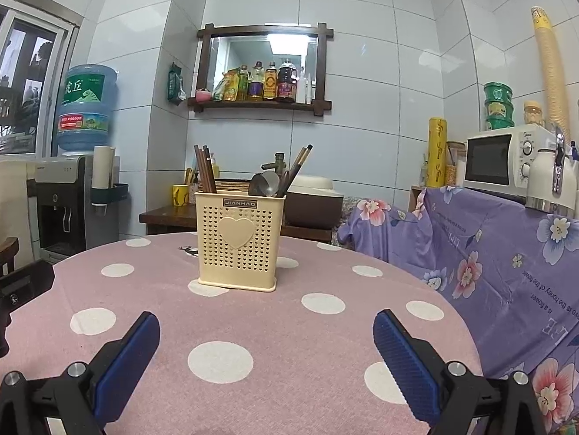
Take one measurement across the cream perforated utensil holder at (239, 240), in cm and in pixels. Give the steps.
Actual span ≈ 13.1 cm
Edges: (198, 236), (278, 244)
Apparent span = sqrt((278 - 198)^2 + (244 - 236)^2) = 80 px
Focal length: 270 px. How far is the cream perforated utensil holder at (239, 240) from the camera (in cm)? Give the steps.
Distance from the camera = focal length * actual span / apparent span = 270 * 13.1 / 80 = 44.2 cm
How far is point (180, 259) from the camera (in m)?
0.56
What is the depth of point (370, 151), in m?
1.32
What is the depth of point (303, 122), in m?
1.33
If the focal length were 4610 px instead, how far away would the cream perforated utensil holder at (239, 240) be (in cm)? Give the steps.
Distance from the camera = focal length * actual span / apparent span = 4610 * 13.1 / 80 = 754.9 cm
